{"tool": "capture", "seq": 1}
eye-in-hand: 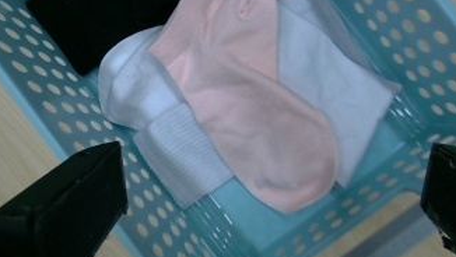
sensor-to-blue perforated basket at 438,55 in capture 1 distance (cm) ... 17
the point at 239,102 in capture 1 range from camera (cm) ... 21
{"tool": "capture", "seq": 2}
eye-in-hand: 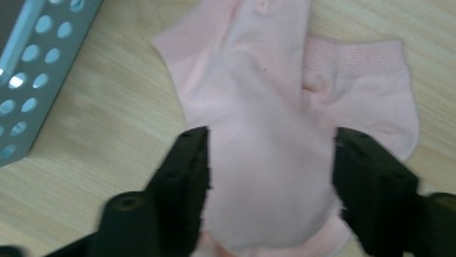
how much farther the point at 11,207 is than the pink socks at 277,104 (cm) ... 3
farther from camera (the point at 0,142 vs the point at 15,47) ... point at 0,142
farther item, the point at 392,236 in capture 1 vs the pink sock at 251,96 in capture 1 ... pink sock at 251,96 in capture 1
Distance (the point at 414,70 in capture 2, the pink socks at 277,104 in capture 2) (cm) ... 8
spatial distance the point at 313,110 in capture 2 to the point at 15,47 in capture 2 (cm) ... 15
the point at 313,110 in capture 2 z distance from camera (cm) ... 17
